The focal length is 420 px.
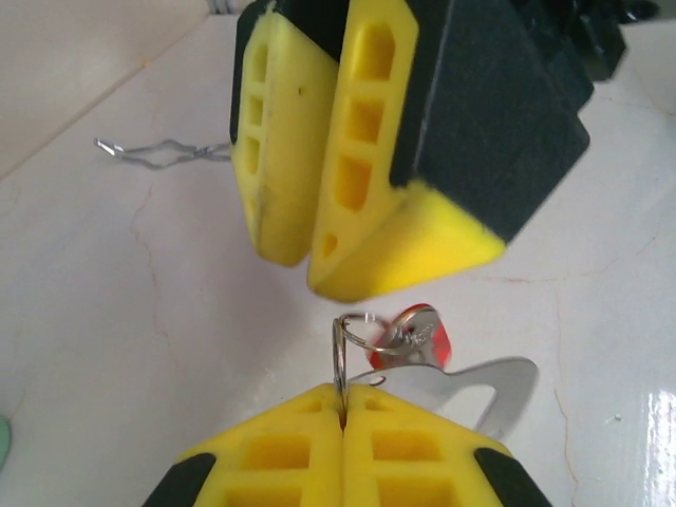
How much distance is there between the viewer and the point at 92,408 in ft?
0.928

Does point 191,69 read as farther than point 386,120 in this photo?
Yes

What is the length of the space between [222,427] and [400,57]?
0.252 meters

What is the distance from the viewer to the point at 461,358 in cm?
26.0

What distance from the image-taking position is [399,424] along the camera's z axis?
73 millimetres

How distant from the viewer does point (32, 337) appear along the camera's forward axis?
332 millimetres

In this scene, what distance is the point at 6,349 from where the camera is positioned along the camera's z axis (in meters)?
0.330

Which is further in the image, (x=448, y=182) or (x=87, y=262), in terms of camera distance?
(x=87, y=262)

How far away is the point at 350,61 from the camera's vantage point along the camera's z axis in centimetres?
7.7

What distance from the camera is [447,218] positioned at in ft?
0.231

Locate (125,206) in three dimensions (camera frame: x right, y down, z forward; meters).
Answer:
(-0.219, -0.047, 0.423)

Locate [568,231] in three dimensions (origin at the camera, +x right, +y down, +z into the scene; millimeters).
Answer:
(171, -16, 307)

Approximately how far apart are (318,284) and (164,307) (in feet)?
0.911

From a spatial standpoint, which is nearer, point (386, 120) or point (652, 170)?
point (386, 120)

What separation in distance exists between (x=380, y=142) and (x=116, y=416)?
28.8 centimetres

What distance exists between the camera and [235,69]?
11.8cm

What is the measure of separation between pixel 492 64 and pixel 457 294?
23.9 cm

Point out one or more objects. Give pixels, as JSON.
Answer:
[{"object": "keyring", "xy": [512, 372]}]
